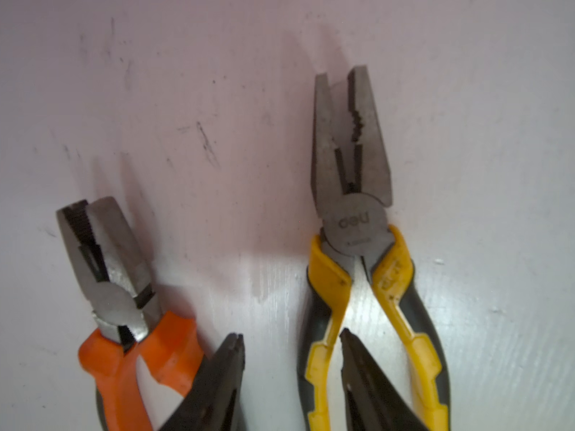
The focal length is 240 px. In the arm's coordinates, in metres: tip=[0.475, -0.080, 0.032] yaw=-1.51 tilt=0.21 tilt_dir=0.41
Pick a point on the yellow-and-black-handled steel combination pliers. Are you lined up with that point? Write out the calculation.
Yellow-and-black-handled steel combination pliers: at (357, 235)
Going straight down, the gripper lands at: (291, 314)
Gap right in the picture ≈ 0.022 m
Gap up in the picture ≈ 0.046 m
Picture right, in the arm's axes = (cos(yaw), sin(yaw)) = (cos(-1.51), sin(-1.51)) = (0.061, -0.998)
Picture up, in the arm's axes = (-sin(yaw), cos(yaw)) = (0.998, 0.061)
Move = gap right × picture right + gap up × picture up = 0.022 × (0.061, -0.998) + 0.046 × (0.998, 0.061) = (0.047, -0.019) m
Goal = tip + move = (0.475, -0.080) + (0.047, -0.019) = (0.522, -0.099) m
Length of the move = √(0.047² + (-0.019)²) = 0.051 m
Lined up (within 0.02 m)? 0.051 ≥ 0.02, so no
